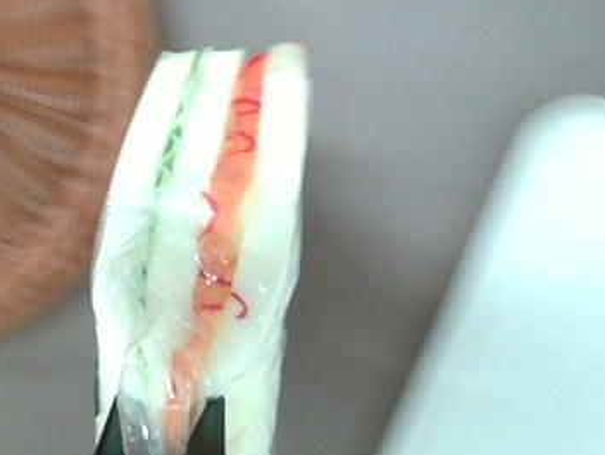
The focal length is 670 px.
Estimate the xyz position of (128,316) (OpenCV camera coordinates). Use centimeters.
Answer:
(-4.0, 2.0, 15.0)

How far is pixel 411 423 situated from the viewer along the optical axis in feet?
1.228

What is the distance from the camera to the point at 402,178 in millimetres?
356

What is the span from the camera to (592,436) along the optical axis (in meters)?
0.370

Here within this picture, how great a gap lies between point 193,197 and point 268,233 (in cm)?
2.2

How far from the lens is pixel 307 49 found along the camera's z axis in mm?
347

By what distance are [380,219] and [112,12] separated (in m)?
0.171

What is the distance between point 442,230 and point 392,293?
4.3 cm

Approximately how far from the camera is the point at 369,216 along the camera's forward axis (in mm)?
360

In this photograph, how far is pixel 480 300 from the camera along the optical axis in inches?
14.21

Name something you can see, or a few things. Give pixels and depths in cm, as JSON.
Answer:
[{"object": "flat cream rectangular tray", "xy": [595, 361], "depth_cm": 36.3}]

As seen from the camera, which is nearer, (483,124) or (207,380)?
(207,380)

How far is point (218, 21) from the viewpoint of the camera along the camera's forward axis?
0.346m

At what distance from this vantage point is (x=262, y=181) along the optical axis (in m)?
0.171

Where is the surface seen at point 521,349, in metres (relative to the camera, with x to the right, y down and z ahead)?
(0.113, 0.063, 0.364)

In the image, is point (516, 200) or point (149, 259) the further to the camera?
point (516, 200)

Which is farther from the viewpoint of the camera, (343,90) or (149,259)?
(343,90)

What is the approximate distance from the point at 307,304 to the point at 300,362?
0.111ft
